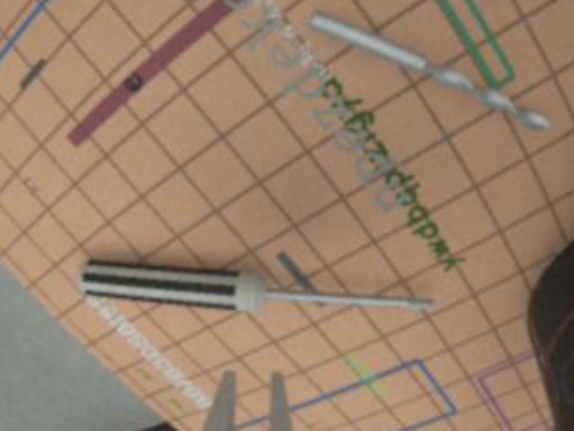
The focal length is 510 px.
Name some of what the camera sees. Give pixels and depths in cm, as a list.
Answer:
- screwdriver (209, 288): 17.7 cm

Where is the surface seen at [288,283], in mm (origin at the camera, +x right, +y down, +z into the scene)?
(1, 25, 188)

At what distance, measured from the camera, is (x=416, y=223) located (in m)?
0.168

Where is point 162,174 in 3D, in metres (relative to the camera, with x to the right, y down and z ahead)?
(-0.043, -0.015, 0.173)

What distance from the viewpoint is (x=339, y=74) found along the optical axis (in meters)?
0.148

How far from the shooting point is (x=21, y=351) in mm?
1579

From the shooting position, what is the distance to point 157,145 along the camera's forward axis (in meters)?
0.168

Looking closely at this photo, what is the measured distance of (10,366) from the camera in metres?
1.641

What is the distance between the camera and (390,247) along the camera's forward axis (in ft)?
0.571

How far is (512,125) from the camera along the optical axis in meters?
0.147

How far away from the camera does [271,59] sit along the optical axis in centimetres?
14.8

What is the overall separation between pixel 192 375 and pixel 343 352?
0.071 metres
